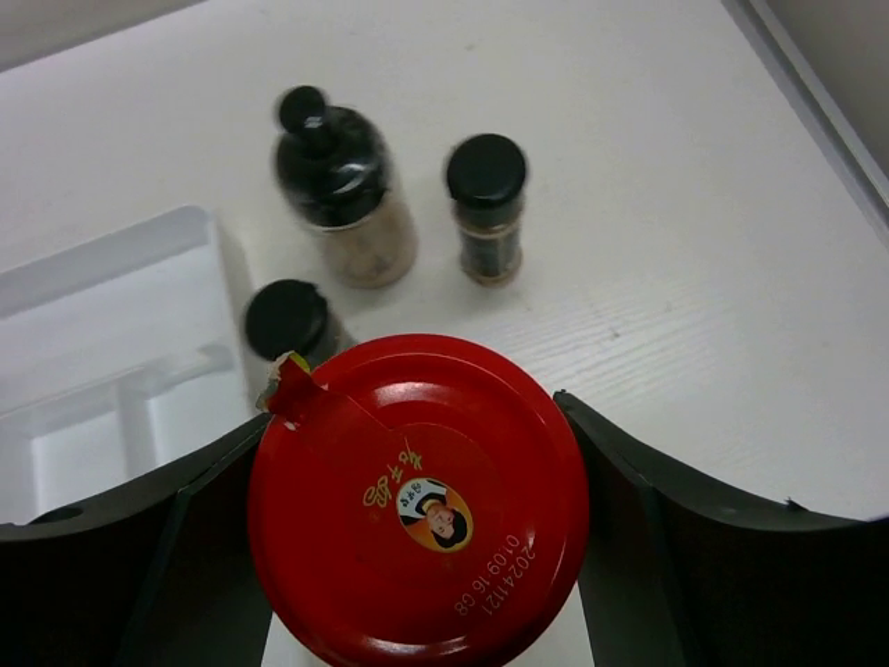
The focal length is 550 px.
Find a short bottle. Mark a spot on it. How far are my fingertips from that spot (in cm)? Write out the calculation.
Where the fingertips would meet: at (428, 409), depth ≈ 14.9 cm
Short bottle: at (289, 323), depth ≈ 24.7 cm
Ahead = object depth − fingertip depth = 24.7 − 14.9 = 9.8 cm
Right of the fingertips ≈ -6.6 cm
Down from the fingertips ≈ -2.6 cm
Straight-line distance = √(ahead² + right² + down²) = √(9.8² + (-6.6)² + (-2.6)²) = 12.1 cm
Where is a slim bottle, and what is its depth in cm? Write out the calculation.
Pixel: (486, 209)
Opposite edges: (453, 209), (521, 209)
Apparent size = 521 − 453 = 68 px
True size ≈ 3.4 cm
Distance = focal length × true size / apparent size = 550 × 3.4 / 68 = 27.5 cm
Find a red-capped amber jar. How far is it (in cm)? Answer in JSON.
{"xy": [417, 503], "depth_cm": 10.1}
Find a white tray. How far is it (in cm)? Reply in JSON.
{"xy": [97, 306], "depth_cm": 37.6}
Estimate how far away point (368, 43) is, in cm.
42.5
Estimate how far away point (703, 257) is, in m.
0.348
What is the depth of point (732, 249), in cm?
34.8
